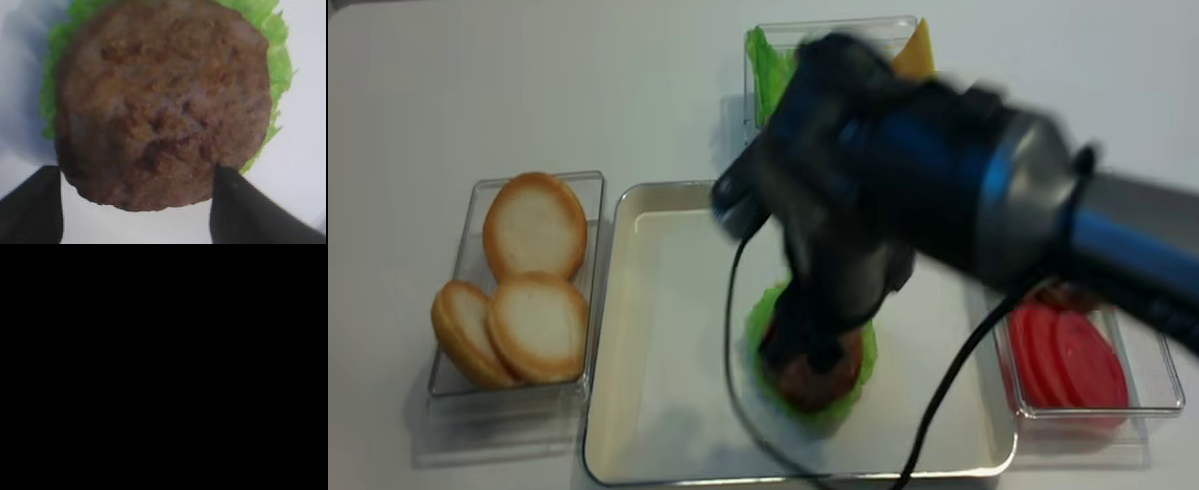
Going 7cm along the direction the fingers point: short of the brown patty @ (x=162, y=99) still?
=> no
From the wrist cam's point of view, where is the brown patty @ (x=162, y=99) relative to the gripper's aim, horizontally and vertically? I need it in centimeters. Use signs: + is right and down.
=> [0.9, -2.0]
